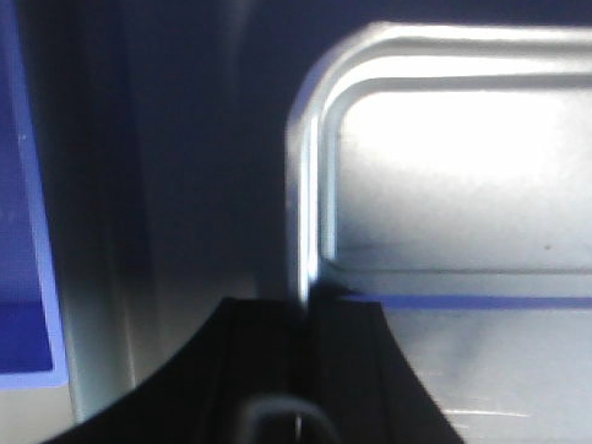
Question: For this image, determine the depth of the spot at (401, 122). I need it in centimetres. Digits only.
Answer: 11.2

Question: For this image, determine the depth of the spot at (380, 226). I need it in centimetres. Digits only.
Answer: 11.9

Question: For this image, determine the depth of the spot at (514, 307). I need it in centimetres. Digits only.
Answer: 13.4

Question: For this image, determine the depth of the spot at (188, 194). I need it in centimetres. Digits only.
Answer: 13.8

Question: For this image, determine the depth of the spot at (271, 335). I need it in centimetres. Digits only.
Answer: 10.1

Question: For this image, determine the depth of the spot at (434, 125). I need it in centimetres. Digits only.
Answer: 11.3

